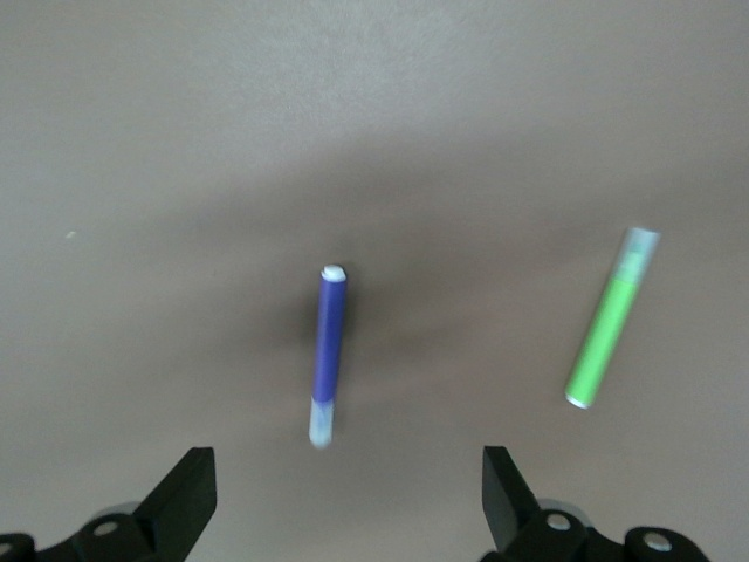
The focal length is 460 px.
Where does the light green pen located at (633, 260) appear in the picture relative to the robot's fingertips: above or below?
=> Above.
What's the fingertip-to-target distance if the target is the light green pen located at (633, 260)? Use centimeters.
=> Around 23.1 cm.
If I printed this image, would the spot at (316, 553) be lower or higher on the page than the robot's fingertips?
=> Lower.
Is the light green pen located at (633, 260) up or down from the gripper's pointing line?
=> Up.
